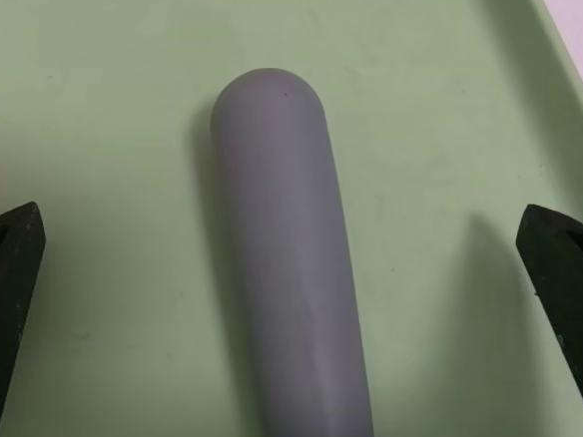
**Question:** How far away from the viewer does the tray at pixel (111, 27) sit?
**Answer:** approx. 0.157 metres

**Question:** Taking 0.05 metres as the threshold, is the grey handle at pixel (290, 296) beyond it from the camera? (yes/no)
**Answer:** yes

**Question:** Please compare the surface at (454, 81) and the surface at (190, 258) and say which is nearer to the camera.
**Answer:** the surface at (190, 258)

**Question:** Give the depth of the surface at (520, 429) relative to the camera.
**Answer:** approx. 0.128 metres

